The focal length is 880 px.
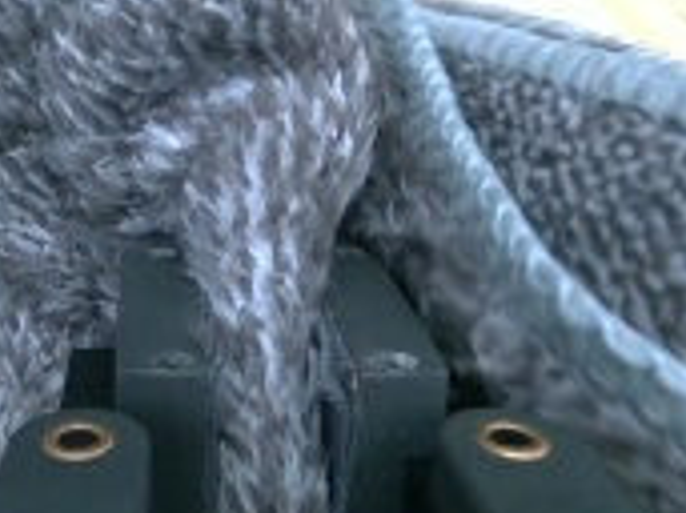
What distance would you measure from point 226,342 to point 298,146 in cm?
2.1

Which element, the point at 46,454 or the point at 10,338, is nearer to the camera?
the point at 46,454

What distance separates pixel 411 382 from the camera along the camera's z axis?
0.256ft

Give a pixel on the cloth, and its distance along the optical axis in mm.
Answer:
[126, 74], 89 mm

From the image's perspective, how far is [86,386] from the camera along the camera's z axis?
81 mm

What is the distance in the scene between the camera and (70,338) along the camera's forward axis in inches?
3.93

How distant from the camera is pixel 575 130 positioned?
10.2 cm

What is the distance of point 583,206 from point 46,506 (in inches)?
2.58

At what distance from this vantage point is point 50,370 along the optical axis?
0.098 meters

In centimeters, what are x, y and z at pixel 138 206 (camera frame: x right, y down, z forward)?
(-2.2, -0.5, 9.3)

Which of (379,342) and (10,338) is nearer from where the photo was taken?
(379,342)

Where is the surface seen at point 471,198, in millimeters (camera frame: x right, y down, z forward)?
(13, -6, 97)

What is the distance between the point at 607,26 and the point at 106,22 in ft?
0.686

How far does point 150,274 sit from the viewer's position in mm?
90

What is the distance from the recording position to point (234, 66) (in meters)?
0.089

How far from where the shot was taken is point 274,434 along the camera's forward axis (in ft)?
0.260
